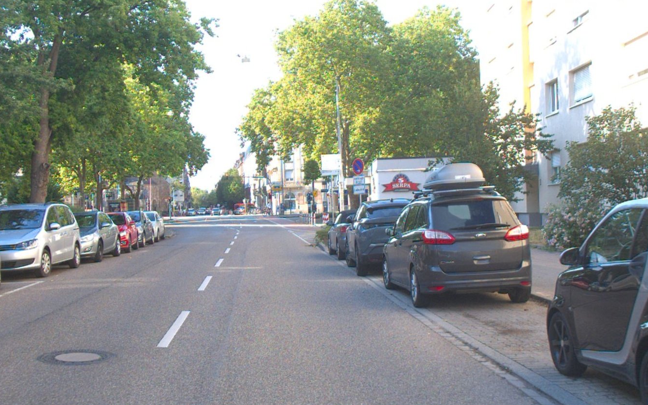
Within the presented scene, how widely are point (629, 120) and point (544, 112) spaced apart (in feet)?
40.4

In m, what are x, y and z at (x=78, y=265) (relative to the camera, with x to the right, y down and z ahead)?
(-6.56, 1.60, 20.60)

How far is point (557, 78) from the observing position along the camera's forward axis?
107 feet

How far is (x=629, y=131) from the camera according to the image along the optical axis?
22.2 m

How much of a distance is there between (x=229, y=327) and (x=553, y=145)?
24.0m

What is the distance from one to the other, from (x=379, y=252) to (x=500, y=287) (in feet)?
18.1

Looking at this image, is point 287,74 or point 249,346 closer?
point 249,346

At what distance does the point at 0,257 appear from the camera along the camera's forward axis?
49.2 ft

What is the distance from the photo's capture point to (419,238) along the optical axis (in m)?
12.1

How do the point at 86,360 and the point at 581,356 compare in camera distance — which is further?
the point at 86,360

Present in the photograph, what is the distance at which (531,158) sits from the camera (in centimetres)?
3750

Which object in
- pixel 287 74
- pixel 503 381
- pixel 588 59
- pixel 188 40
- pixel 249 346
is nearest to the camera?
pixel 503 381

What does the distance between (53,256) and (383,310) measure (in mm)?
9707

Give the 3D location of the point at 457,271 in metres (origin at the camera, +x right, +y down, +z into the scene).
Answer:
(1.96, 0.96, 11.69)

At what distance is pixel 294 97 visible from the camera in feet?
210

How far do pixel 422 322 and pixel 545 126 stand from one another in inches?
994

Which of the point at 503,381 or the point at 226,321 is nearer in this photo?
the point at 503,381

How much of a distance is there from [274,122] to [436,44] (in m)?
16.3

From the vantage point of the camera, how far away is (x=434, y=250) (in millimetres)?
11708

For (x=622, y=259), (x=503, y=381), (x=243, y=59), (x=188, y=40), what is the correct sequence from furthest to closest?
(x=243, y=59)
(x=188, y=40)
(x=503, y=381)
(x=622, y=259)

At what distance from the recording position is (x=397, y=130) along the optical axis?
6256 cm

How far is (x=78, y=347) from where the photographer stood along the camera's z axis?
27.5 ft

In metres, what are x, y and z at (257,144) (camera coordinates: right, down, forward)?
(-6.77, -5.54, 79.05)
